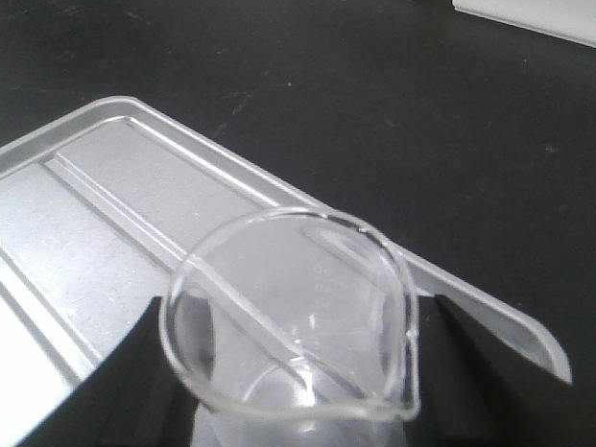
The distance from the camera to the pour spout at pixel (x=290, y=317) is 140mm.
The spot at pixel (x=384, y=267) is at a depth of 118mm.
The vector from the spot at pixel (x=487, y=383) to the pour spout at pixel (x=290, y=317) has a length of 69mm.
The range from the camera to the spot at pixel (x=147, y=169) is 213mm.
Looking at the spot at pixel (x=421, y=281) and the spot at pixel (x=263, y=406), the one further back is the spot at pixel (x=421, y=281).
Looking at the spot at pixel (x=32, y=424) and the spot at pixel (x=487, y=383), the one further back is the spot at pixel (x=32, y=424).
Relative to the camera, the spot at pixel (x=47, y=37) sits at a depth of 335mm.
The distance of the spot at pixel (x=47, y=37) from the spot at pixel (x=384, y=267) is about 327mm.
